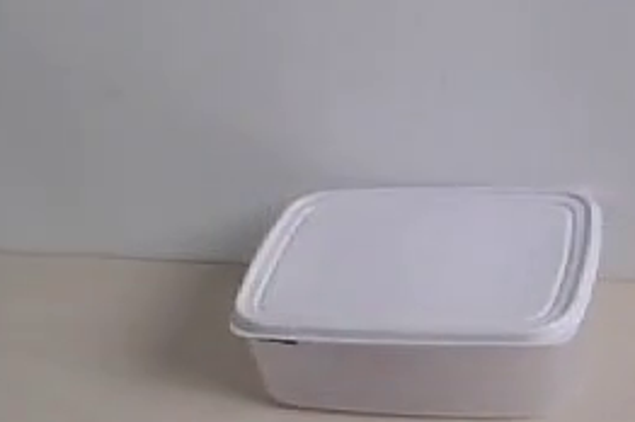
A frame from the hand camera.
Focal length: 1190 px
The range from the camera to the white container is 63.1 cm.
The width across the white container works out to 19.4 cm.
